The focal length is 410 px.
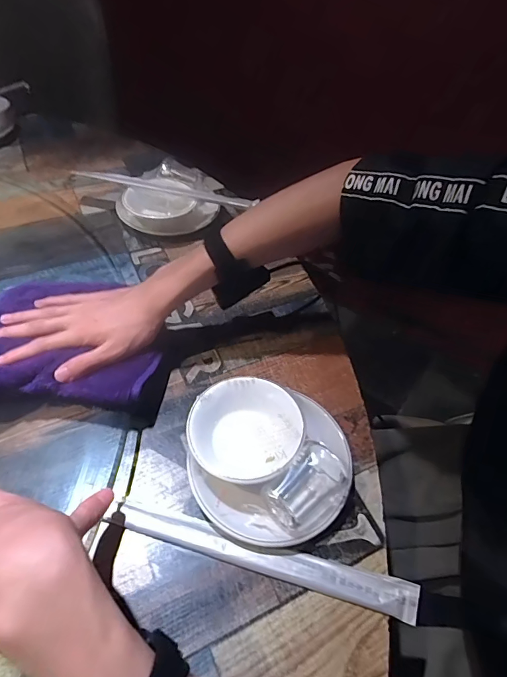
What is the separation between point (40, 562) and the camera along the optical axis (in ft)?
0.746

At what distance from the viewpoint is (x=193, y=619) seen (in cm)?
33.5

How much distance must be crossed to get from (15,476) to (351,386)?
373 mm

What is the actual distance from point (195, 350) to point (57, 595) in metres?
0.316

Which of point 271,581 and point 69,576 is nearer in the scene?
point 69,576

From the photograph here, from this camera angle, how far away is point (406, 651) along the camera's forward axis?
1.493 feet

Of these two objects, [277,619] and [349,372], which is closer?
[277,619]

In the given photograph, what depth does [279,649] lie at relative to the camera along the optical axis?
0.327m

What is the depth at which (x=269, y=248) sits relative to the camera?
426mm

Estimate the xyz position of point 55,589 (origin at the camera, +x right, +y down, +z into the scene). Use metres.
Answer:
(-0.107, 0.136, 0.221)

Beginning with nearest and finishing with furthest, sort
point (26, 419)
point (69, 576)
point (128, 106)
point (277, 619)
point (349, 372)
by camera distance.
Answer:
point (69, 576), point (277, 619), point (26, 419), point (349, 372), point (128, 106)

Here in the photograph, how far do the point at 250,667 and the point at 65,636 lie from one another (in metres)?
0.173

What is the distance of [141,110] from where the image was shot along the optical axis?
1063 mm

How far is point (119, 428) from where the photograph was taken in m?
0.436

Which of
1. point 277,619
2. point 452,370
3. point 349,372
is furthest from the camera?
point 452,370

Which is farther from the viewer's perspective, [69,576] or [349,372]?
[349,372]

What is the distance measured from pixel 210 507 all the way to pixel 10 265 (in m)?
0.453

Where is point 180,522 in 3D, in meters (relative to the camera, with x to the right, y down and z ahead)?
(-0.068, 0.171, 0.379)

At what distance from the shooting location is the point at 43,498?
0.387m

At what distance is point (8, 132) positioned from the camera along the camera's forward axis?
0.821 meters

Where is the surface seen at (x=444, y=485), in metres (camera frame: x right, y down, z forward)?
(0.252, 0.193, 0.537)

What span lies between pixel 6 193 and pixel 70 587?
2.244ft

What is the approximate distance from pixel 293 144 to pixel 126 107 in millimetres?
470
